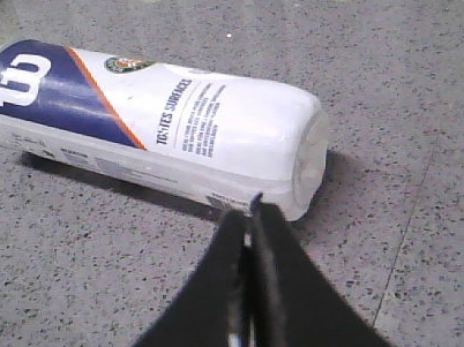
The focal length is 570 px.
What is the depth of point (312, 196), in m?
0.31
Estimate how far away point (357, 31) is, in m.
0.46
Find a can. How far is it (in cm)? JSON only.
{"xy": [212, 138], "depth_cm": 28.7}
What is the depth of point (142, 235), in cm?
32.1
